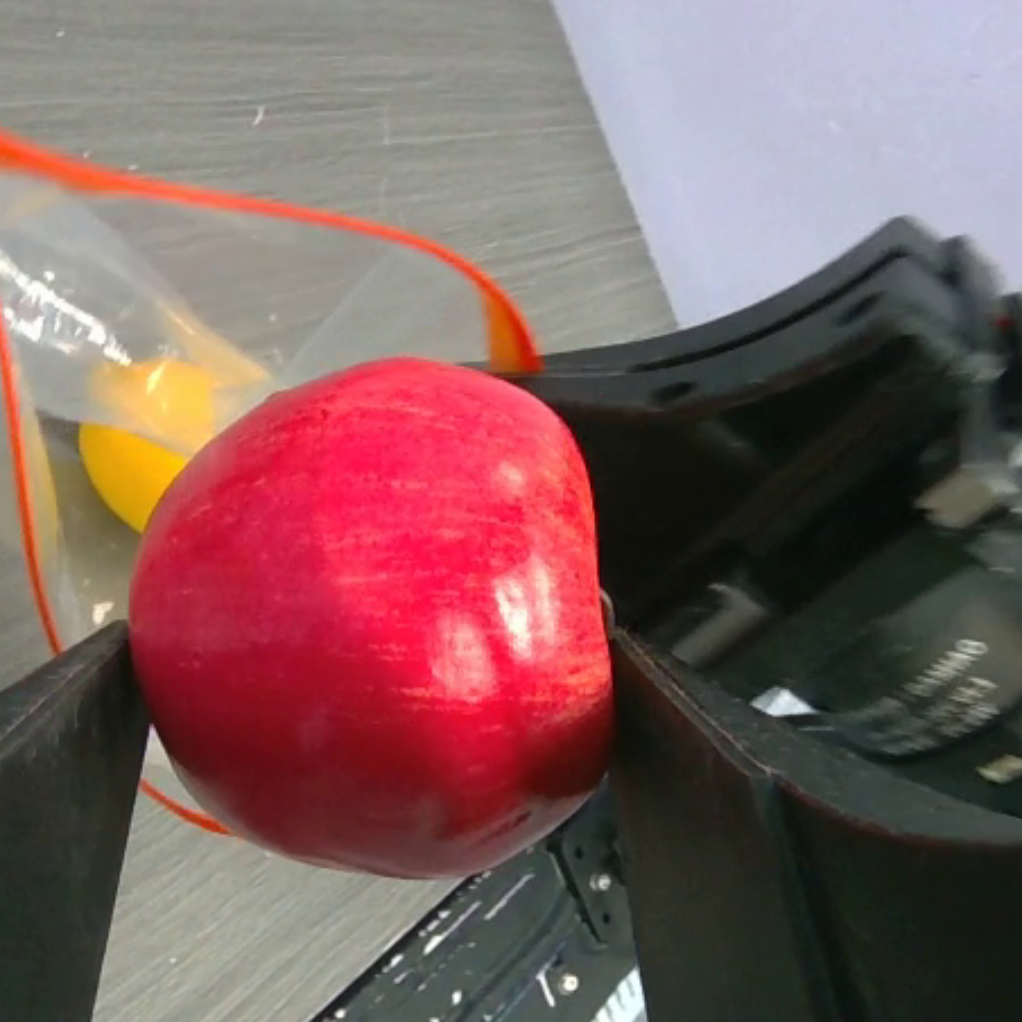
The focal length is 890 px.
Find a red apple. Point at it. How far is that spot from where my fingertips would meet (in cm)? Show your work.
Where the fingertips would meet: pixel (369, 647), depth ≈ 14.9 cm
Red apple: pixel (374, 611), depth ≈ 11.0 cm
Ahead = object depth - fingertip depth = 11.0 - 14.9 = -3.9 cm
Right of the fingertips ≈ 0.1 cm
Down from the fingertips ≈ -0.9 cm
Distance = √(ahead² + right² + down²) = √((-3.9)² + 0.1² + (-0.9)²) = 4.0 cm
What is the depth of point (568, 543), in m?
0.121
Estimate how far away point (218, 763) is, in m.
0.120
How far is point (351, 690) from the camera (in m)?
0.110
